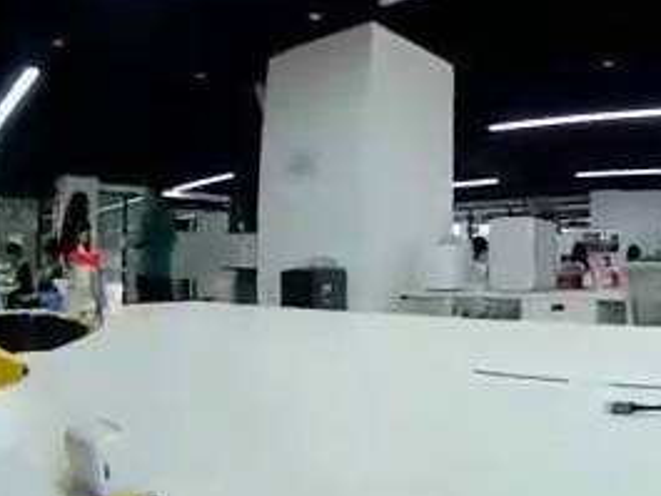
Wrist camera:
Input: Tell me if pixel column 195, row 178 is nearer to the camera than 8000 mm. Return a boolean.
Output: true
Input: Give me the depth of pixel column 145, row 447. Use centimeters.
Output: 37 cm
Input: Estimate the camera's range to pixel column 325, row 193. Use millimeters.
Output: 3563 mm
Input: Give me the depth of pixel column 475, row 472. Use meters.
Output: 0.31 m
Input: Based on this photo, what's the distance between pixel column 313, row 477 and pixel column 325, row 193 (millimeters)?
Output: 3288 mm
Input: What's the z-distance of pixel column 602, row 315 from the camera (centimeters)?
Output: 232 cm
